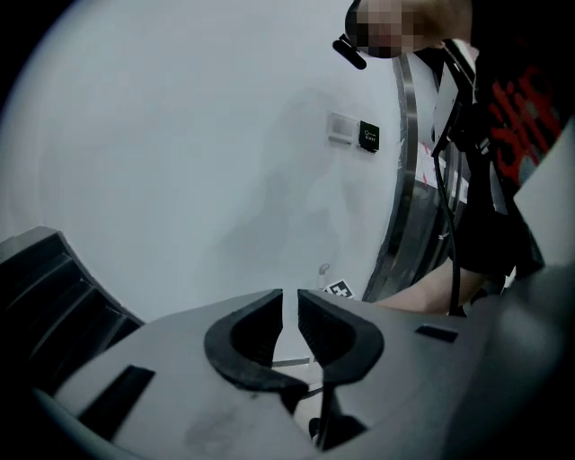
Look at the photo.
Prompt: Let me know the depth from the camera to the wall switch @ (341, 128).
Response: ~33.9 cm

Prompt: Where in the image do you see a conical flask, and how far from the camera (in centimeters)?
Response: not visible

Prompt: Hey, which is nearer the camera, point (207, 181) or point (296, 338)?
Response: point (207, 181)

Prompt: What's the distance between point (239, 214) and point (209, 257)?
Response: ~17.5 cm

